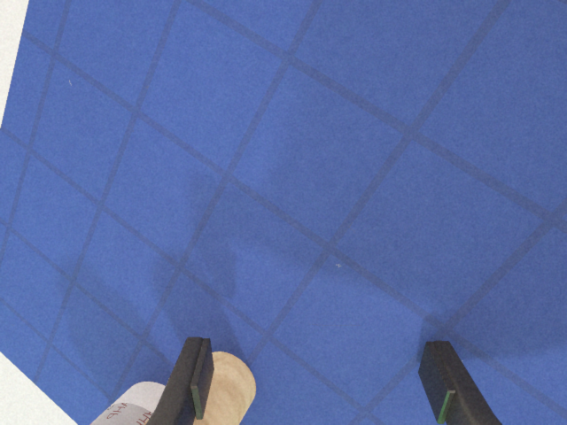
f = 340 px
Subtracting the depth of pixel column 418, row 107 from that of pixel column 115, row 83 gives 35 mm.
The depth of pixel column 114, row 161 minus the depth of pixel column 228, row 127 comes out to 21 mm.
Comparing pixel column 89, row 126 with pixel column 97, row 379, the nearer to the camera is pixel column 89, row 126.
The camera's distance to pixel column 477, row 135 comes out to 103 mm.
The actual distance between pixel column 477, row 135 and pixel column 115, row 83 is close to 138 mm.
